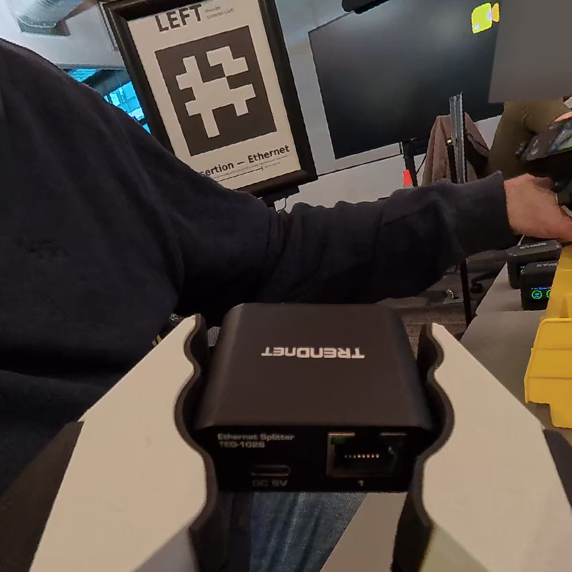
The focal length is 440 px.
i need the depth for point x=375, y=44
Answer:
3681 mm.
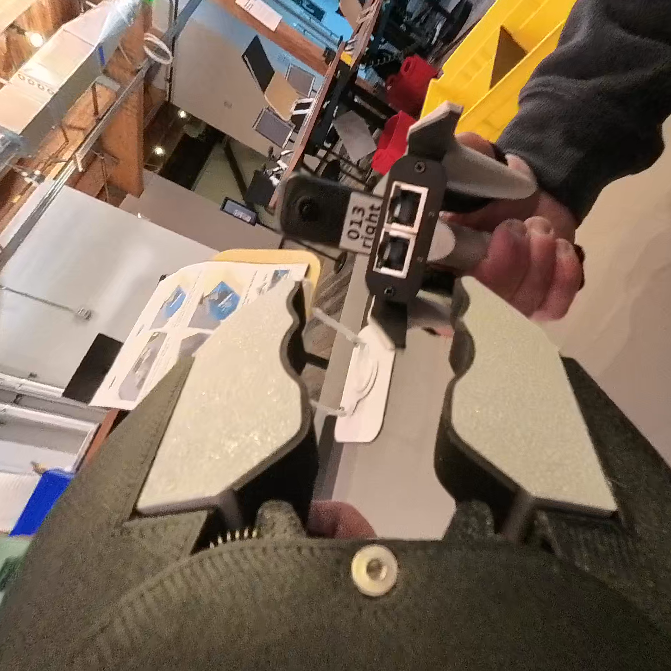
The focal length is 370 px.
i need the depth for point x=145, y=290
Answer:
4730 mm.
